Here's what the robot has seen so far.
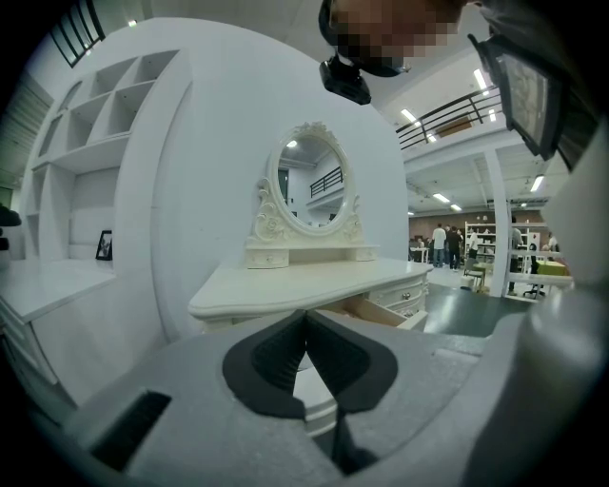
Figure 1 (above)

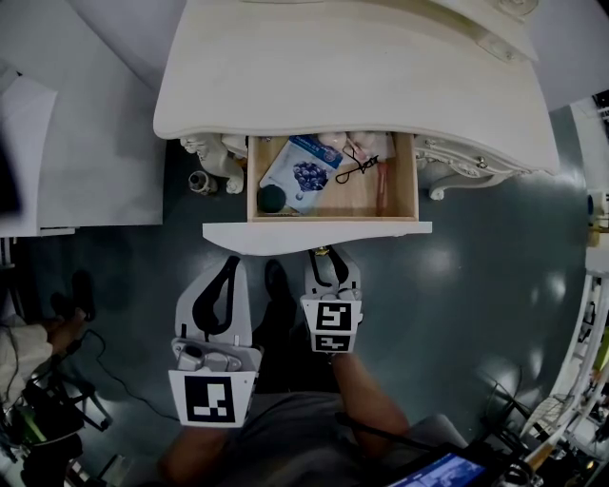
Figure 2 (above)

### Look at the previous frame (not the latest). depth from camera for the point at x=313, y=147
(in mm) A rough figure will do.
It's about 789 mm away.

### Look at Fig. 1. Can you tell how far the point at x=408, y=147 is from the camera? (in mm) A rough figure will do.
Roughly 2901 mm from the viewpoint.

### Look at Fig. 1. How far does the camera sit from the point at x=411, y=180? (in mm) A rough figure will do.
It's 3714 mm away.

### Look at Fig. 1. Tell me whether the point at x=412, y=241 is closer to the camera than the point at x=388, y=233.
No

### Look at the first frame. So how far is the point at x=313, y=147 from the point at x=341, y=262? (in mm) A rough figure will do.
That's roughly 710 mm.

